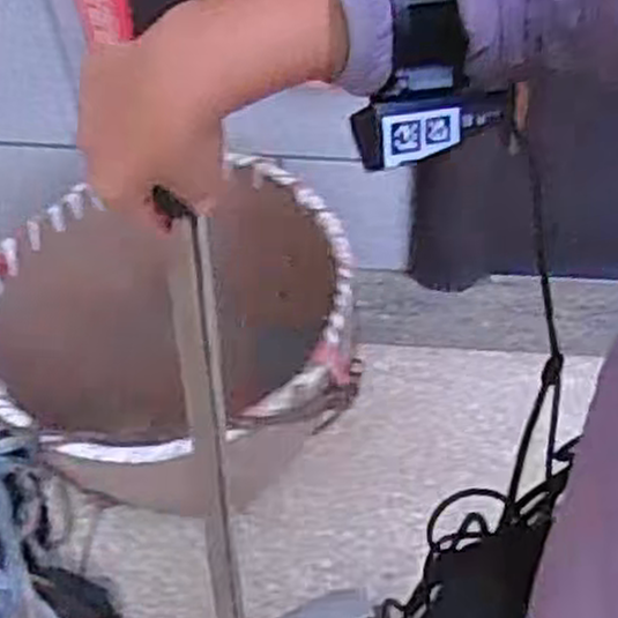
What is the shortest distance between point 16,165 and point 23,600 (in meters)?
0.671

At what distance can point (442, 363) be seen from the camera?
4.913 feet

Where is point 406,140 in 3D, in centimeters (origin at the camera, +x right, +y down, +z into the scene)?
(4.4, -7.6, 40.0)

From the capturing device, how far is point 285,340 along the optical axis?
4.524 feet

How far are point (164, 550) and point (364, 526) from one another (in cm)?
28.9

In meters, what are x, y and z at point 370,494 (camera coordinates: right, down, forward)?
(0.093, 0.277, 1.381)

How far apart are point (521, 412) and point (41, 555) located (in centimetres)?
74.1

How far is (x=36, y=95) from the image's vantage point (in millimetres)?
1383

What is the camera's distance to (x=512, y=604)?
0.394 meters

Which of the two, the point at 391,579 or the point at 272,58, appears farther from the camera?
the point at 391,579

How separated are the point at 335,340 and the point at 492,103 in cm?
74.3

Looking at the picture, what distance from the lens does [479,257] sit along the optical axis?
1.589 meters

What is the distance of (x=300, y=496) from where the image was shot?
1.372 meters

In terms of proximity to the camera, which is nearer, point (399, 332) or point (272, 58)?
point (272, 58)

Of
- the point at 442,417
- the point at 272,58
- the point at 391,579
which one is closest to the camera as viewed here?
the point at 272,58

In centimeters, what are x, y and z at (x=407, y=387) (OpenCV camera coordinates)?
(16.1, 12.7, 148.2)

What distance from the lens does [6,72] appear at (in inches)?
53.43

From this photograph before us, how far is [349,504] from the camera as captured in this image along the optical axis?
137.0cm

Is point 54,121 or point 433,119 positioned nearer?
point 433,119

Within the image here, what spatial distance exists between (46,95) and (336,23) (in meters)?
1.102

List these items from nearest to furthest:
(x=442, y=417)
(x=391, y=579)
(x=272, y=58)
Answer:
1. (x=272, y=58)
2. (x=391, y=579)
3. (x=442, y=417)

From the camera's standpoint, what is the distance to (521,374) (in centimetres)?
147.4

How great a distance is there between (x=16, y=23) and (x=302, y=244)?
1.661 ft
